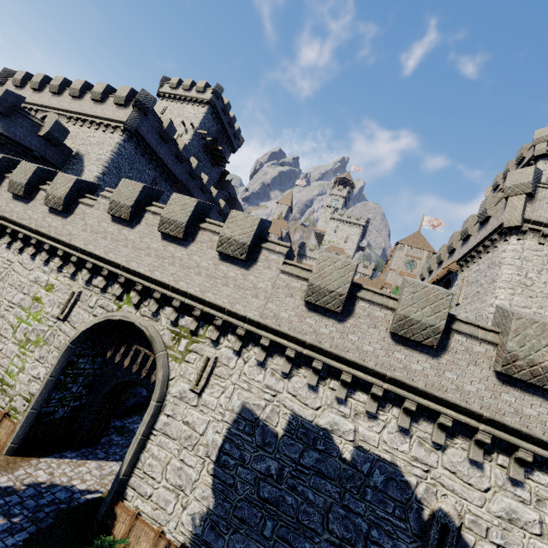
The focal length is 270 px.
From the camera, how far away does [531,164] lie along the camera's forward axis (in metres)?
29.6

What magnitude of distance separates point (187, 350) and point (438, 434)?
885cm

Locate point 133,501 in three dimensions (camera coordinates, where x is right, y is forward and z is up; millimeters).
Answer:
(-4843, 9422, -7817)

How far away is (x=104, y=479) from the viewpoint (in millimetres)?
11602

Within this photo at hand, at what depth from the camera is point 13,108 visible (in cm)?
2173

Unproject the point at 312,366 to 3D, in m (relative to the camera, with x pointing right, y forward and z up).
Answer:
(1.32, 9.30, -3.12)

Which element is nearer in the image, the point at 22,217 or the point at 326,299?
the point at 326,299

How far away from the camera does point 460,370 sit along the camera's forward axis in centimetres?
830

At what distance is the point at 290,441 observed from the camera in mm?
9055

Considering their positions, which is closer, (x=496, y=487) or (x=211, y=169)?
(x=496, y=487)

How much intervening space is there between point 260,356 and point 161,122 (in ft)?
88.5

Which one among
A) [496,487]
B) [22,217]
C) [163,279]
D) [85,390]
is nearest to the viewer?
[496,487]

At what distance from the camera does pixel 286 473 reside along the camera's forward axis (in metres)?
8.80

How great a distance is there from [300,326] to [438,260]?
25.3 metres

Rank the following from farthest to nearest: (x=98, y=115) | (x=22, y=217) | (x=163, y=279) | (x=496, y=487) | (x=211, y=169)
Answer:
(x=211, y=169) > (x=98, y=115) > (x=22, y=217) > (x=163, y=279) > (x=496, y=487)

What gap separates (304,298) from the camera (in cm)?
963

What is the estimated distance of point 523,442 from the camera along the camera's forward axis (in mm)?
7574

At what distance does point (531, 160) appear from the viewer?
96.8 feet

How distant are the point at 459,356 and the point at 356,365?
3072 mm

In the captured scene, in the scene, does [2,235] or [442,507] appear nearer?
[442,507]

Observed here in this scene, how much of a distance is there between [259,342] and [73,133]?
95.0ft

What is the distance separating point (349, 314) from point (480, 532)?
670 cm

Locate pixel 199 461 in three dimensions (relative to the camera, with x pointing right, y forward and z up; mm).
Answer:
(-2538, 9391, -6412)
